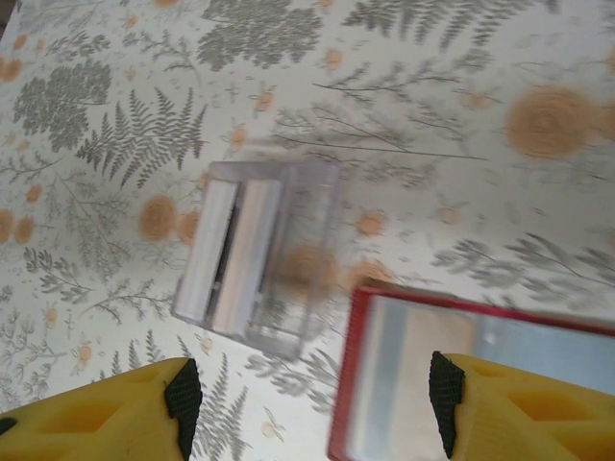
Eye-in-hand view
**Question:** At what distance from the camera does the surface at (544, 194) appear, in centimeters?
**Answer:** about 21 centimeters

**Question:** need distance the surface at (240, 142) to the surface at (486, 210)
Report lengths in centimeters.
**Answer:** about 19 centimeters

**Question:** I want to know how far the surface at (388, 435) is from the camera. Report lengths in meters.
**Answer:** about 0.21 meters

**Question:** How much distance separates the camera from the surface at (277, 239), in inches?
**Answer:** about 11 inches

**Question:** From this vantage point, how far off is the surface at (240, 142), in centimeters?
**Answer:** about 30 centimeters

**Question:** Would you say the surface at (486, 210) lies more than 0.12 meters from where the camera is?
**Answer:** yes

